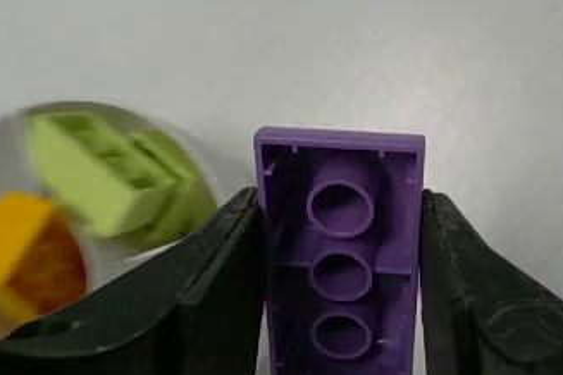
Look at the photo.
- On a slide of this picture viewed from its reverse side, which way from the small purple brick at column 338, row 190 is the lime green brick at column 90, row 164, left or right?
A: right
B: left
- A
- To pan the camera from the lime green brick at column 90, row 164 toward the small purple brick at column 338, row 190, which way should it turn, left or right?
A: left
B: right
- B
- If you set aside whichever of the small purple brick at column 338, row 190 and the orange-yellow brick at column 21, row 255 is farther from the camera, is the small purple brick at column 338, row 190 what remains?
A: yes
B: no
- A
